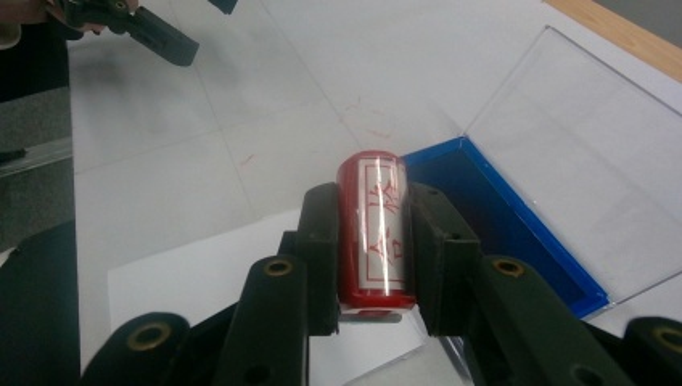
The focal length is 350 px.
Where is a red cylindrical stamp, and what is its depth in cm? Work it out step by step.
Position in the image: (375, 261)
Opposite edges: (376, 151), (376, 316)
Size in the image = 316 − 151 = 165 px
Real size ≈ 4.2 cm
Depth = focal length × real size / size in the image = 350 × 4.2 / 165 = 8.9 cm
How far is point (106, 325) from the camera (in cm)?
18.8
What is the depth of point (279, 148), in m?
0.264
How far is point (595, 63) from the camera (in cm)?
18.5
